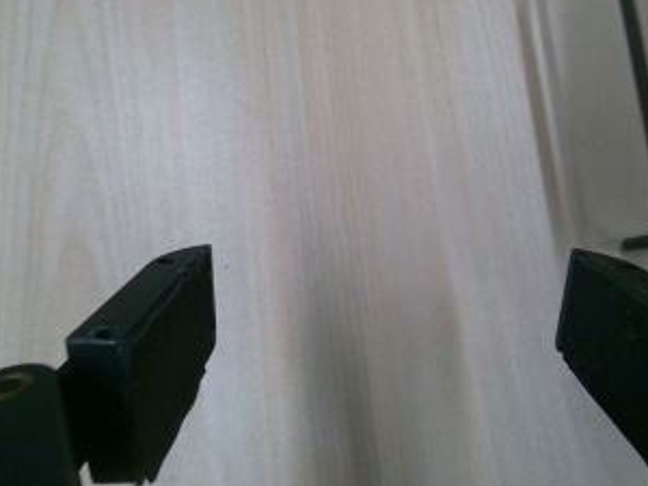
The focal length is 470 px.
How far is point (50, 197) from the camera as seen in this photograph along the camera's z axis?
0.154 m

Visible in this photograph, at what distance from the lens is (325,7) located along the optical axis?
0.157m

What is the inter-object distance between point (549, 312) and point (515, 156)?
0.050 meters

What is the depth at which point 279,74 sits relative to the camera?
155mm

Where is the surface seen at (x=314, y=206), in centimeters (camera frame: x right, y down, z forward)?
(-0.3, -1.2, 15.0)

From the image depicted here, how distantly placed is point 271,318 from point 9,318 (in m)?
0.083

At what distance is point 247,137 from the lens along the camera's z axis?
0.154 meters

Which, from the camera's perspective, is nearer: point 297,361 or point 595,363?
point 595,363

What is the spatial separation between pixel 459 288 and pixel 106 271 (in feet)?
0.365

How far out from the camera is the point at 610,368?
0.242 feet

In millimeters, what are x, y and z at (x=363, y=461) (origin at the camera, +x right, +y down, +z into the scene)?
(12, 66, 141)

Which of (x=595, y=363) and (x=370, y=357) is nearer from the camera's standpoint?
(x=595, y=363)

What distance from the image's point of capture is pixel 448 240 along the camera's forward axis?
147 millimetres

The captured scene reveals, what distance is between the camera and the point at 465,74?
0.152 metres

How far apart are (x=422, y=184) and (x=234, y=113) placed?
0.215 feet

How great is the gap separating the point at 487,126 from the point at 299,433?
0.372 ft

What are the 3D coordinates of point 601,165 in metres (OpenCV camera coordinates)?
(0.089, -0.025, 0.147)

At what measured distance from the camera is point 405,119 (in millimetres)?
152

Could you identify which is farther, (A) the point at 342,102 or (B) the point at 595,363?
(A) the point at 342,102

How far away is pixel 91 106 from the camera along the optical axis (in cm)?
15.7
